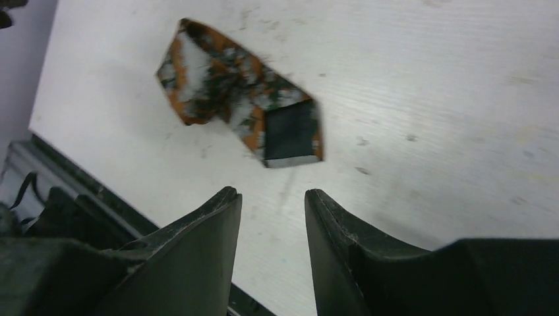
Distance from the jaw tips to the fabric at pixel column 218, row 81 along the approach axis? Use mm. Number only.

135

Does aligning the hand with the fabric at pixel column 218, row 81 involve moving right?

No.

